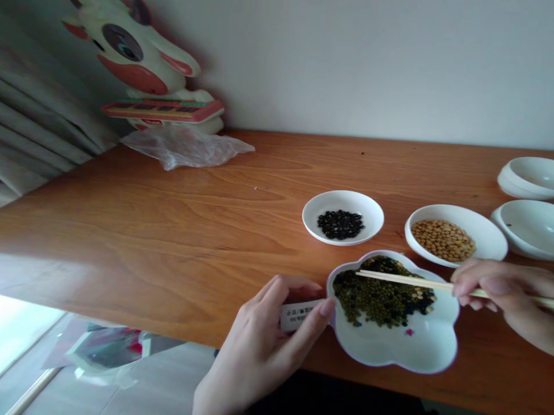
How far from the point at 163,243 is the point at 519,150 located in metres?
0.82

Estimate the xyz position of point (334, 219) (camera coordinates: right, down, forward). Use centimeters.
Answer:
(9.7, 2.7, 28.7)

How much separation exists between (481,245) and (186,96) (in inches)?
28.56

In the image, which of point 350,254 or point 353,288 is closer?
point 353,288

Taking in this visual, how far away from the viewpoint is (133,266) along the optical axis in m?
0.33

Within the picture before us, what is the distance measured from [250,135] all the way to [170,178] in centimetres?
25.9

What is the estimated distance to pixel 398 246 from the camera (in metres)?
0.24

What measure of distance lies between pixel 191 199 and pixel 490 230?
1.656ft

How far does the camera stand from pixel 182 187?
0.44 meters

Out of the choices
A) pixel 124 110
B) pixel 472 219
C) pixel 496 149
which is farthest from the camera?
pixel 124 110

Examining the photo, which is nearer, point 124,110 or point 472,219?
point 472,219

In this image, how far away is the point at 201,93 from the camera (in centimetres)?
48.6

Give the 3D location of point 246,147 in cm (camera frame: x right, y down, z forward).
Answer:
(-6.7, -19.4, 46.9)

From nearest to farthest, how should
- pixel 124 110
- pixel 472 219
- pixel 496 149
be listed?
1. pixel 472 219
2. pixel 496 149
3. pixel 124 110

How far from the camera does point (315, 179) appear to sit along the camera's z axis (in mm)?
377

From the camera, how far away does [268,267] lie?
0.27 meters

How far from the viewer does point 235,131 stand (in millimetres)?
587

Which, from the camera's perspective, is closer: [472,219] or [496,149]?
[472,219]

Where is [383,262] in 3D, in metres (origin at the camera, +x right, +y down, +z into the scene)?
(0.145, 0.101, 0.219)

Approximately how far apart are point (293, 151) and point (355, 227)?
0.31m

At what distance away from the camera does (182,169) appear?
1.591 ft

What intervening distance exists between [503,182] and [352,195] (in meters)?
0.30

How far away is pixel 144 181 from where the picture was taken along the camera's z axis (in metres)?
0.48
